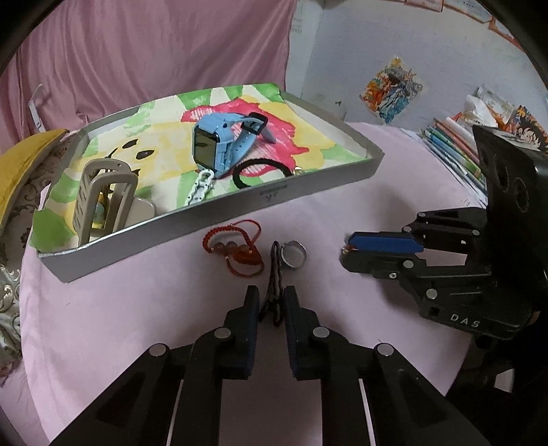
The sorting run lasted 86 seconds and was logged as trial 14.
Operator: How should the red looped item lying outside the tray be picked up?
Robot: Grip it gently by one of its loops and lift slowly so it isn't bent or snagged.
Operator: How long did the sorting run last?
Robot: 86 seconds
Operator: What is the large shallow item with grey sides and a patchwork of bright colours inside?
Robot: It is a rectangular tray.
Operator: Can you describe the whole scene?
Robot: A grey-sided tray with a brightly coloured inside sits on a pale pinkish surface, holding several curled, strap-like items. A red looped item lies in front of it, near black gripper fingers reaching in from the bottom. A dark mechanical device is at the right, with patterned fabric at the left.
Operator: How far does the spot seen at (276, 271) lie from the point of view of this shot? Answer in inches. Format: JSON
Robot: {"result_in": 5.3}
